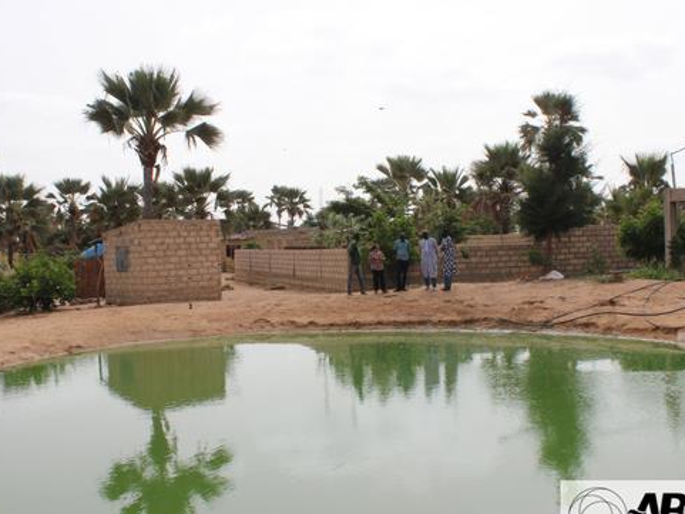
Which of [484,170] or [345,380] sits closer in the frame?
[345,380]

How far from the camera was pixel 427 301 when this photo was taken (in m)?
14.2

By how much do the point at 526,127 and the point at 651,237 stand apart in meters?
8.34

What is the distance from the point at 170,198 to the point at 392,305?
49.6 ft

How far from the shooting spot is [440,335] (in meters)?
12.8

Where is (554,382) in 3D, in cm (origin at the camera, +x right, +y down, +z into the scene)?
(273, 161, 859)

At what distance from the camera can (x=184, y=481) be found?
5.68m

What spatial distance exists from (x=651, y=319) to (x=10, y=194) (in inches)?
996

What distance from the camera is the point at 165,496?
5.41 metres

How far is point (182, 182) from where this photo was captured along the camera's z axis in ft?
85.2

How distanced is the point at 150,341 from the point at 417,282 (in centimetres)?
737

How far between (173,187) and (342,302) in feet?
46.1

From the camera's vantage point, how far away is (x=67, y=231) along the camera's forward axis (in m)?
30.3

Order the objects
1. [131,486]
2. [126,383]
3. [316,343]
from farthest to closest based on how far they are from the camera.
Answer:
1. [316,343]
2. [126,383]
3. [131,486]

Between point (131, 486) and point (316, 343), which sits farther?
point (316, 343)

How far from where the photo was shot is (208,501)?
5.23 metres

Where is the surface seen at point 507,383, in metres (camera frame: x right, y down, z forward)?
(2.13, 1.64, 8.64)

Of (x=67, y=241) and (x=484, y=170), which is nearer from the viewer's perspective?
(x=484, y=170)

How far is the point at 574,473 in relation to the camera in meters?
5.30

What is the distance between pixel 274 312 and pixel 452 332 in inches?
157

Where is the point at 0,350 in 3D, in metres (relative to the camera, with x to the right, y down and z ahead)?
(-5.84, 1.61, 11.79)

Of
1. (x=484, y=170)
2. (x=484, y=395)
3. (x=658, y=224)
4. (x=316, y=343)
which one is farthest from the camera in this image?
(x=484, y=170)

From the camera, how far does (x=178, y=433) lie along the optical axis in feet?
23.4
